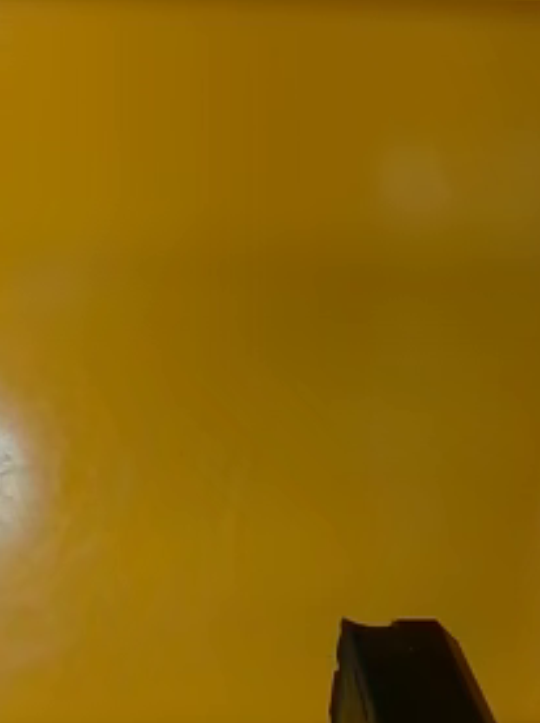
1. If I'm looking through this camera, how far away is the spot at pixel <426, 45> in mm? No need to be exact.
About 222 mm.
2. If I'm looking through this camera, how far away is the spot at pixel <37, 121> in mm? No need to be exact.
About 216 mm.
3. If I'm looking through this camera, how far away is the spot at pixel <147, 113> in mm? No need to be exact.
About 219 mm.
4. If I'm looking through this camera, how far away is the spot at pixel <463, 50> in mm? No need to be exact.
About 224 mm.
